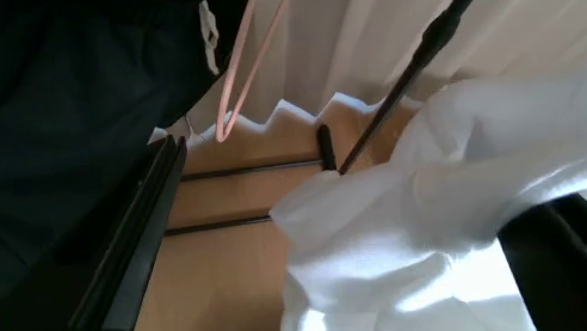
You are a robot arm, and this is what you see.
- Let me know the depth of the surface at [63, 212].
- Looks like 0.487 m.
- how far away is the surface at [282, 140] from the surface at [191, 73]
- It's about 0.784 m.
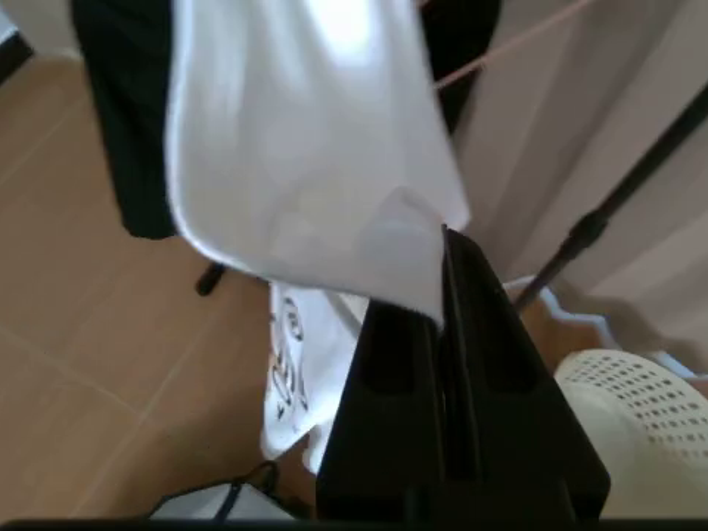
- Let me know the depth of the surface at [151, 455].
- Looks like 1.240 m.
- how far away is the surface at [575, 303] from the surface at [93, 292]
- It's about 1.345 m.
